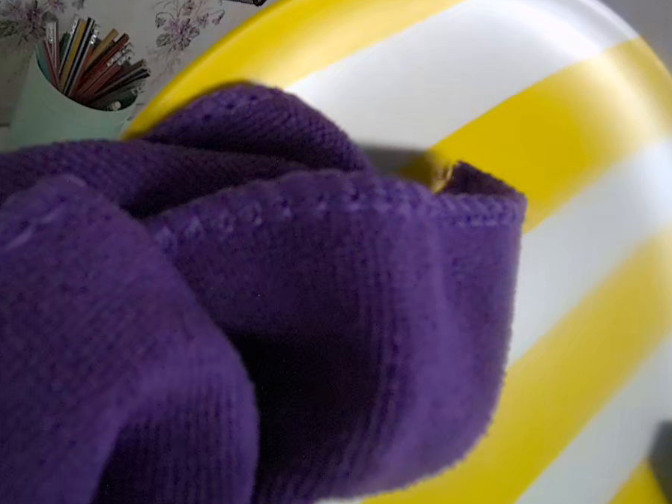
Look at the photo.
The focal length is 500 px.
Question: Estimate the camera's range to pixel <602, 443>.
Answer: roughly 197 millimetres

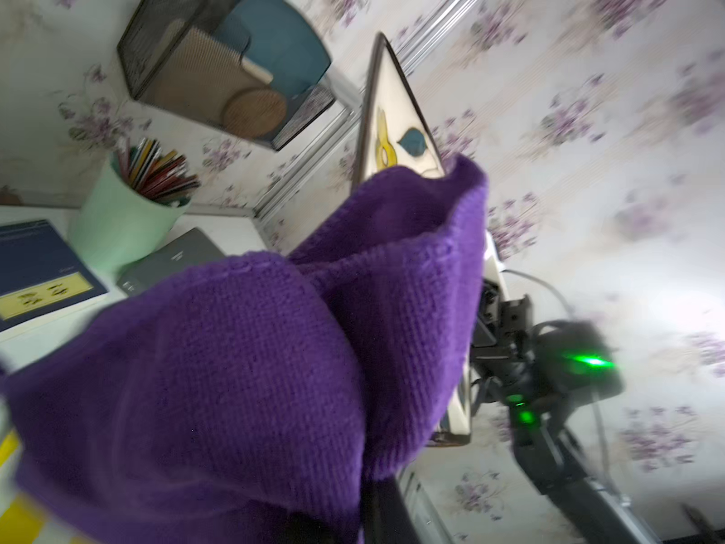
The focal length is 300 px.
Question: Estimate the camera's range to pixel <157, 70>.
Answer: roughly 318 millimetres

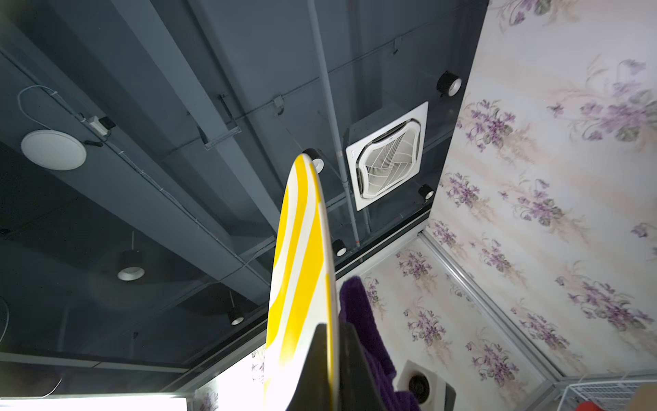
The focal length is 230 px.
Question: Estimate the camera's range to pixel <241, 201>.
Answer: roughly 2762 millimetres

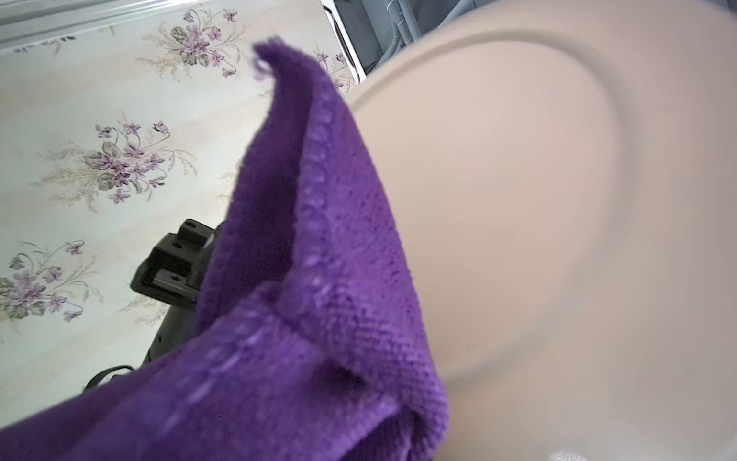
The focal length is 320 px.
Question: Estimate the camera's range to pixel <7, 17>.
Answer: roughly 503 millimetres

